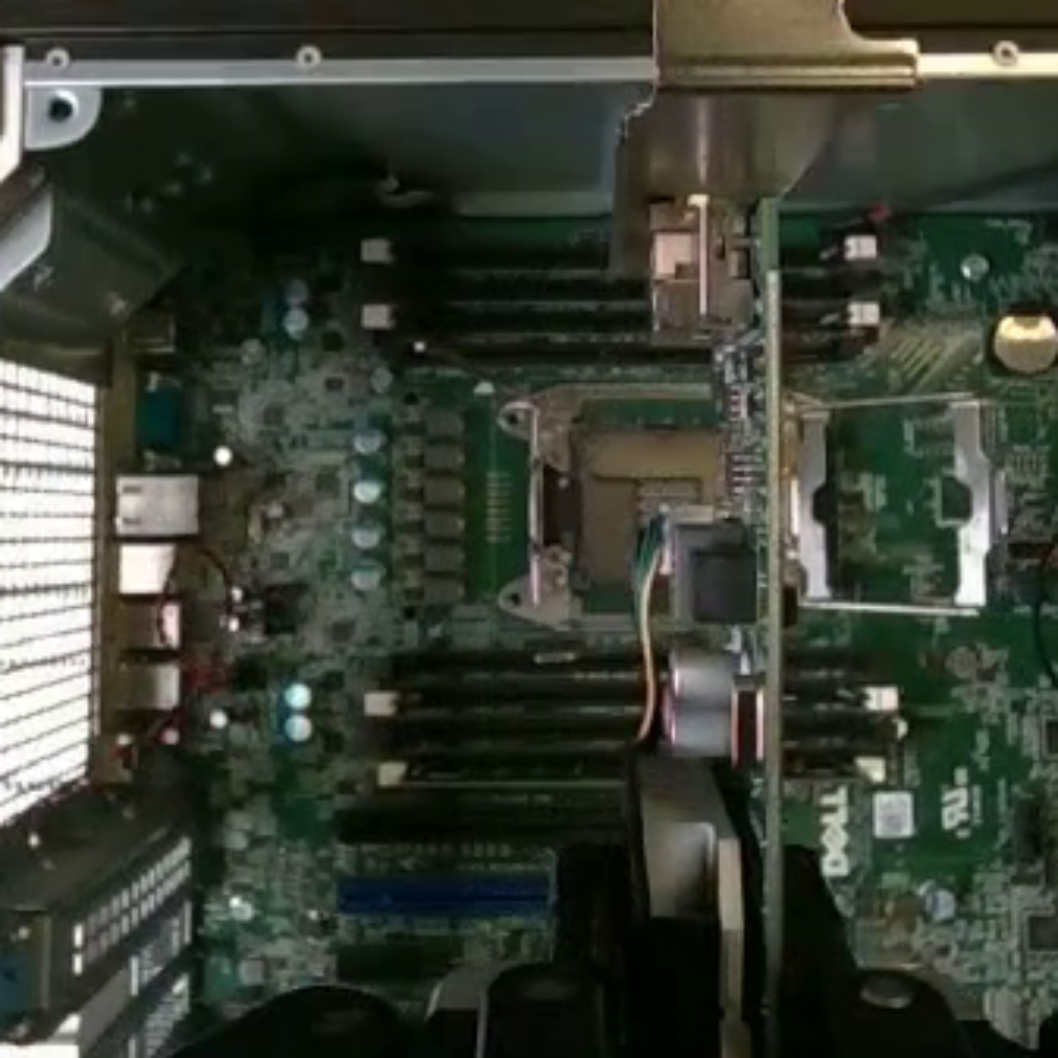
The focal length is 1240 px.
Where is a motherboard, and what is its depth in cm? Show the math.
Pixel: (481, 488)
Opposite edges: (160, 614), (1029, 628)
Size in the image = √((1029 - 160)² + (628 - 614)²) = 869 px
True size ≈ 26.4 cm
Distance from the camera = focal length · true size / size in the image = 1240 · 26.4 / 869 = 37.7 cm
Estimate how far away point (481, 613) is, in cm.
38.2
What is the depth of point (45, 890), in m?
0.282
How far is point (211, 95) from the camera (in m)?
0.256
